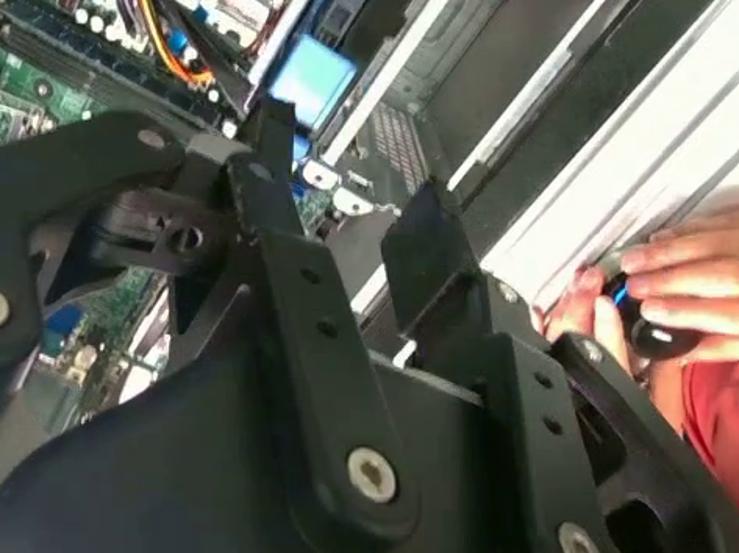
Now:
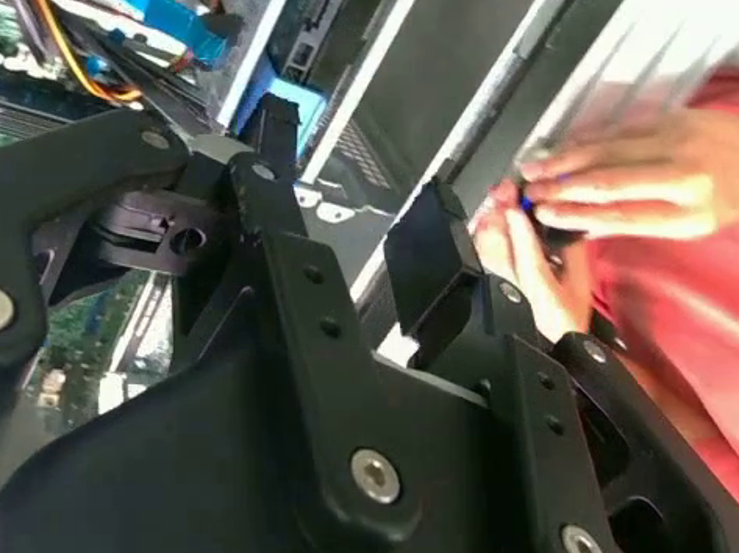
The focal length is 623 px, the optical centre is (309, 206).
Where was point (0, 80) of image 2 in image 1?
[98, 46]
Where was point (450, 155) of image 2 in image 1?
[484, 158]
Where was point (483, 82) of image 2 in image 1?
[530, 79]
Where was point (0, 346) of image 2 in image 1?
on the gripper
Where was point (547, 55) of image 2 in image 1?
[604, 55]
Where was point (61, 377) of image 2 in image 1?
[93, 355]
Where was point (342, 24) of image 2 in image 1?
out of view
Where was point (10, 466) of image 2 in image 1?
on the gripper
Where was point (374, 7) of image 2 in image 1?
out of view
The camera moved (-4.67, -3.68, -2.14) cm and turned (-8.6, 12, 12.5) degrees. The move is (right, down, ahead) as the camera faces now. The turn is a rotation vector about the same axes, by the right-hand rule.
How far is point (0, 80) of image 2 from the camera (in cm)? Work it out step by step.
In image 1: (98, 46)
Lens distortion: small
With the camera's turn undone = (98, 46) rotated by (8.6, -12, -12.5) degrees = (-123, -8)
Shift in x = -123 − 0 = -123 px
Pixels from centre = -123 − 309 = -432 px
Depth = (focal length × move right − pixels from centre × move ahead) / shift = (623 × (-4.67) − (-432) × (-2.14)) / (-123) = (-2909.41 − 924.48) / (-123) = -3833.89 / (-123) = 31.2 cm
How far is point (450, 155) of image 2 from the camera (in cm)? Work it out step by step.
In image 1: (484, 158)
Lens distortion: small
With the camera's turn undone = (484, 158) rotated by (8.6, -12, -12.5) degrees = (328, 43)
Shift in x = 328 − 450 = -122 px
Pixels from centre = 328 − 309 = 19 px
Depth = (focal length × move right − pixels from centre × move ahead) / shift = (623 × (-4.67) − 19 × (-2.14)) / (-122) = (-2909.41 − (-40.66)) / (-122) = -2868.75 / (-122) = 23.5 cm
